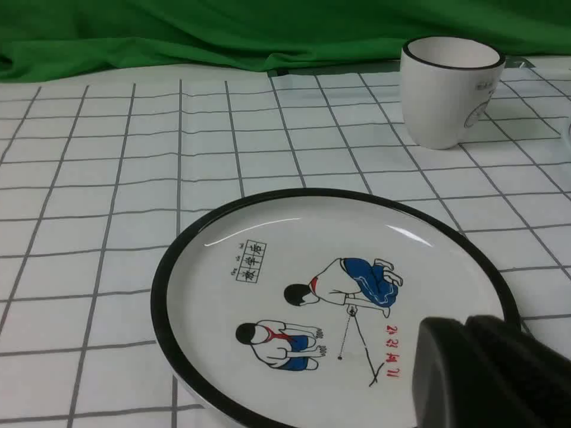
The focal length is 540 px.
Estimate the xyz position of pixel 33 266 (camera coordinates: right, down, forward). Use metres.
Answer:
(-0.154, 0.032, 0.320)

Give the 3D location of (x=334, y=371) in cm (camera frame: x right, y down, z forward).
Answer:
(2.4, 7.6, 26.0)

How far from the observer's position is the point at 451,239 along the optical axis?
1.068 ft

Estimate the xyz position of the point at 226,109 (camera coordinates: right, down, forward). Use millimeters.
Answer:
(-56, -99, 507)

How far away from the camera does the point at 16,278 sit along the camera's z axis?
12.23 inches

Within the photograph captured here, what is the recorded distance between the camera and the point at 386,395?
0.25 meters

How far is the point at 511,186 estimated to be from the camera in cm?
41.7

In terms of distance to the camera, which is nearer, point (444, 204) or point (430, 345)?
point (430, 345)

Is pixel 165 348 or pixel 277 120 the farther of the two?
pixel 277 120

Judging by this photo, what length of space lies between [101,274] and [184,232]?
5.6 centimetres

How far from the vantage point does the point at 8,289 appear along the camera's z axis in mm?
303

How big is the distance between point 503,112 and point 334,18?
0.21m

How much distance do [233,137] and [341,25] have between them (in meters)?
0.23

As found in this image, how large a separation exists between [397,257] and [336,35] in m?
0.36

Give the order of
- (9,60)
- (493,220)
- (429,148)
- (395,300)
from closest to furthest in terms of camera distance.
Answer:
(395,300) → (493,220) → (429,148) → (9,60)

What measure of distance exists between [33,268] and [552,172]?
1.266ft

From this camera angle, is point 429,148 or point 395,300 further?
point 429,148

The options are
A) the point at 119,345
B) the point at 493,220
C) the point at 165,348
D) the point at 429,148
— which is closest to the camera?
the point at 165,348

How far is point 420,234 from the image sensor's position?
337 mm

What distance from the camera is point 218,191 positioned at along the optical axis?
39.5 cm

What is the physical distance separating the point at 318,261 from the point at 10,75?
40.8 cm

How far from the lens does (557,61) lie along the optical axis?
633 mm

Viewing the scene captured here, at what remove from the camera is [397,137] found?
1.551 ft
